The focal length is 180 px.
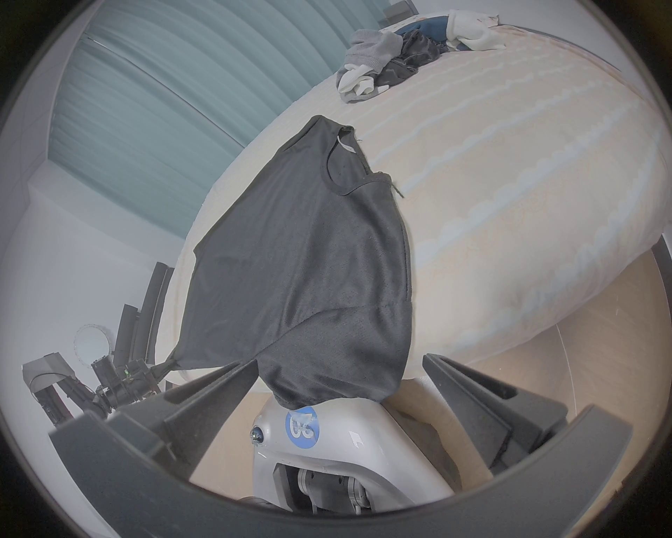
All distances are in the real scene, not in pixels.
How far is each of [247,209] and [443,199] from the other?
1.319 feet

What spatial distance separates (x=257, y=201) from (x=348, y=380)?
38.2cm

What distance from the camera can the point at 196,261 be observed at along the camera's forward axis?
51.3cm

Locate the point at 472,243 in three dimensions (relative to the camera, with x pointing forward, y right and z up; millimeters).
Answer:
(112, 100, 18)

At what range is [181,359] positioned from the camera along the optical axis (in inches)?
13.59

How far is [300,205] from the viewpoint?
257 mm

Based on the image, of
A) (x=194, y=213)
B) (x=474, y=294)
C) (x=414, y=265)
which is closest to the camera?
(x=474, y=294)

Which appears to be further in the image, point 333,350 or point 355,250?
point 355,250

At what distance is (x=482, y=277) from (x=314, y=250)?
0.519 ft

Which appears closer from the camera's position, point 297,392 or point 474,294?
point 474,294

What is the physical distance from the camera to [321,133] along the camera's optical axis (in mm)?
315

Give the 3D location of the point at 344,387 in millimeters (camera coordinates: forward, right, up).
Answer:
(152, 9, -112)

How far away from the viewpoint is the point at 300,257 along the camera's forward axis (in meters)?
0.208

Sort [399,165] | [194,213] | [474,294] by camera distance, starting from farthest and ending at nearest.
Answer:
1. [194,213]
2. [399,165]
3. [474,294]

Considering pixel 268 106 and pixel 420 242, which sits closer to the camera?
pixel 420 242

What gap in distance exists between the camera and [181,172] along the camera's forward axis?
53.66 inches

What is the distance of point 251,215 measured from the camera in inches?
14.03

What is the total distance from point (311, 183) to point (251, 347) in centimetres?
24.4

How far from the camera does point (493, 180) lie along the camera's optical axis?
114 mm

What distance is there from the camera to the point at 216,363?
10.13 inches

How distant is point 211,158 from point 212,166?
0.090 metres

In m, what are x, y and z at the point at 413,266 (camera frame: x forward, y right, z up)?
(0.135, 0.061, 0.002)

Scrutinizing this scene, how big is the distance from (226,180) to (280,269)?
95.1cm
